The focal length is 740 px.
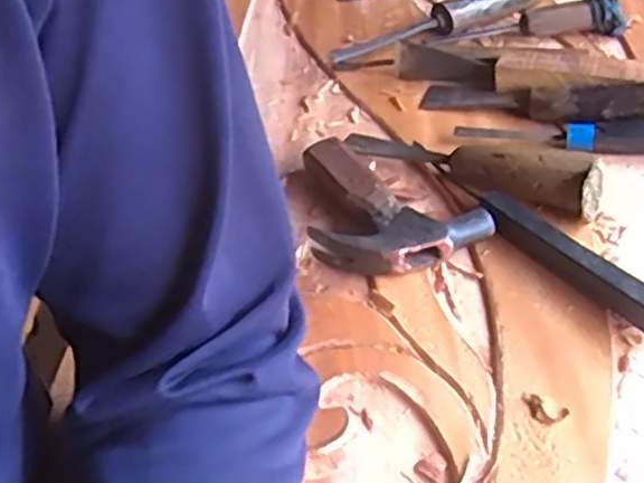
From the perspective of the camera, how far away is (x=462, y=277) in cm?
45.9

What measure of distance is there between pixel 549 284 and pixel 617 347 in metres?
0.061

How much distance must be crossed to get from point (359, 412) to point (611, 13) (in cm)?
45.5

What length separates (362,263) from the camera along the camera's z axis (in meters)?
0.462

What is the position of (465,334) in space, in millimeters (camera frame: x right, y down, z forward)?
(84, 55, 424)

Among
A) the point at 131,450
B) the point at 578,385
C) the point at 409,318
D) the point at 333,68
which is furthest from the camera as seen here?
the point at 333,68

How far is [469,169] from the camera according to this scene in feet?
1.671

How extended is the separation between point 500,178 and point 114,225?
294mm

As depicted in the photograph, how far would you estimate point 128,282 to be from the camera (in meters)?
0.280

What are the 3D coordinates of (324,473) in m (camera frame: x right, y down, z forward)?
(0.003, 0.116, 0.375)

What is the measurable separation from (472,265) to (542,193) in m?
0.069

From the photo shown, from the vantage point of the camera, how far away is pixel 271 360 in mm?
305

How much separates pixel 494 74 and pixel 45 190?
17.02 inches

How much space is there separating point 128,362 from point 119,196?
0.240 ft

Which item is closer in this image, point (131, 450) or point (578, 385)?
point (131, 450)

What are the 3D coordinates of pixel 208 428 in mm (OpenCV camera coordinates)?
(-41, 72, 296)

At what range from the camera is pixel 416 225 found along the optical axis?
1.532 ft

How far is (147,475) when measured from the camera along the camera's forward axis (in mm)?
290

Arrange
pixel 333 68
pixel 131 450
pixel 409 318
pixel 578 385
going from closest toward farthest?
pixel 131 450 → pixel 578 385 → pixel 409 318 → pixel 333 68

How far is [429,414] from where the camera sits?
0.387 m

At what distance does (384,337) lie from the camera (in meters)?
0.431

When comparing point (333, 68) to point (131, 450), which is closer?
point (131, 450)

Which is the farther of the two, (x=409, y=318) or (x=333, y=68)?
(x=333, y=68)
